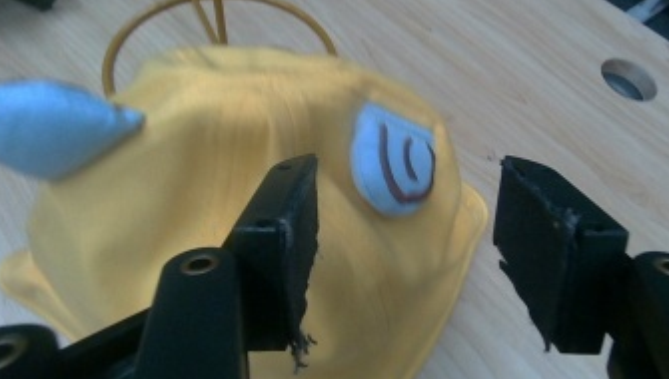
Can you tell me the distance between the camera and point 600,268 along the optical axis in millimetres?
69

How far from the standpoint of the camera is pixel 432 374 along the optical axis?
8.74 inches

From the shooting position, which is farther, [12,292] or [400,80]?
[400,80]

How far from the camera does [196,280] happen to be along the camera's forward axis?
6.6 cm

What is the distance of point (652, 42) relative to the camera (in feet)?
1.239

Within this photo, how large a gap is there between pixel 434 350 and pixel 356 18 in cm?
25.8

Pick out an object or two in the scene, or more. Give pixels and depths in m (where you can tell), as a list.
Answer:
- pale blue pointed ear (40, 128)
- table (630, 78): 0.362 m
- hat (190, 192): 0.130 m
- dark drawn curl (390, 172)

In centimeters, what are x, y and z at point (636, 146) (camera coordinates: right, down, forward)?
(22.9, -3.2, 31.2)

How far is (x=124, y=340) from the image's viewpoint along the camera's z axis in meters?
0.067

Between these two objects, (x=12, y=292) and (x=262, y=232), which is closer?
(x=262, y=232)

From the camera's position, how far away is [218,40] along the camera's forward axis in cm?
32.0

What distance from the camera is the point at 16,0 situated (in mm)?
323

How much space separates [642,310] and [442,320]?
0.593 feet

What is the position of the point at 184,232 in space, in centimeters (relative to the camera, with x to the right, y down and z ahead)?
(-4.5, 1.3, 13.5)

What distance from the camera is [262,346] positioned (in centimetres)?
7.8

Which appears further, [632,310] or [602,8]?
[602,8]

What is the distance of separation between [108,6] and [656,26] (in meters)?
1.702

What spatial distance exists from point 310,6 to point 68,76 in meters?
0.182
